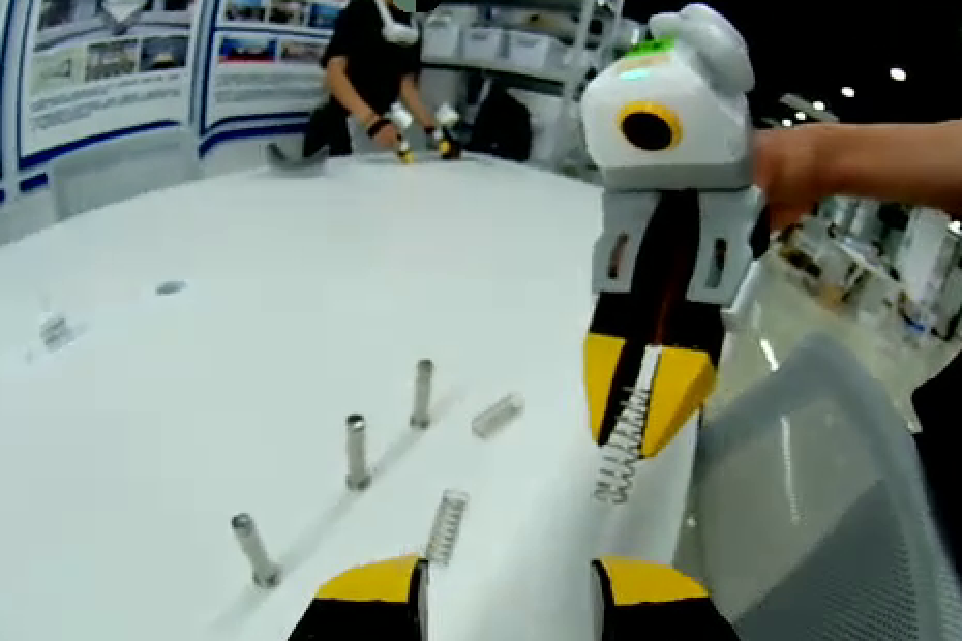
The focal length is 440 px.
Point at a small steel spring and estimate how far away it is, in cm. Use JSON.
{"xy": [632, 433], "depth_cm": 17.7}
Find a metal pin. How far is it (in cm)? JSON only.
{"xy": [247, 532], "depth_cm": 16.9}
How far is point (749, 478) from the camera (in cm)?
32.6
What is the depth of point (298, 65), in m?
1.941
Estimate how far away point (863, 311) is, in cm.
406.7
